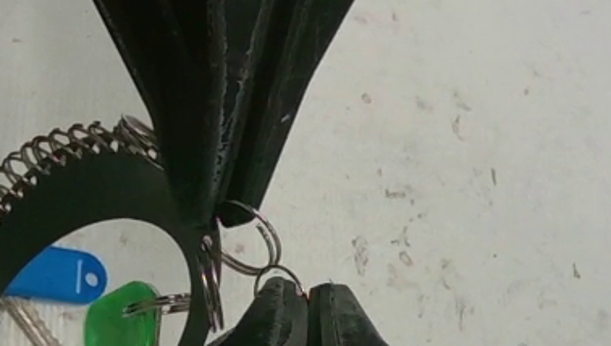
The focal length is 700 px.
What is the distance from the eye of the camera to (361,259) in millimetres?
375

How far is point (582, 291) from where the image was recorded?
0.479m

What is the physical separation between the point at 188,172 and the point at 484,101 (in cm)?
37.5

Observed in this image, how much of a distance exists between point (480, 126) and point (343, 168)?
0.137 metres

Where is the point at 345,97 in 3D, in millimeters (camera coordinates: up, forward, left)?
(44, 417, -23)

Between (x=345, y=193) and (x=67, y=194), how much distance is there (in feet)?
0.664

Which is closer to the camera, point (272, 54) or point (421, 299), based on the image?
point (272, 54)

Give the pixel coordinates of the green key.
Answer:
(125, 324)

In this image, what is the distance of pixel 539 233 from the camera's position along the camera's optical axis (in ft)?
1.560

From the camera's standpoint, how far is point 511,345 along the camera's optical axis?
41.7 centimetres

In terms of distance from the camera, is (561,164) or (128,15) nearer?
(128,15)

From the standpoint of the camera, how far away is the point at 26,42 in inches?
12.26

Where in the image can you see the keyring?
(20, 186)

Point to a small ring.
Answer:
[249, 240]

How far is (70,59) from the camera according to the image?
321 mm

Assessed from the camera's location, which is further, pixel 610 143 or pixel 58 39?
pixel 610 143

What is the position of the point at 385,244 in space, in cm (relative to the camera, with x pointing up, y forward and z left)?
(-4.0, 38.9, -4.5)

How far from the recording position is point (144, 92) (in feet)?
0.547

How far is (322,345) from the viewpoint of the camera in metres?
0.106

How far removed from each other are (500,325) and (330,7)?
1.049 feet
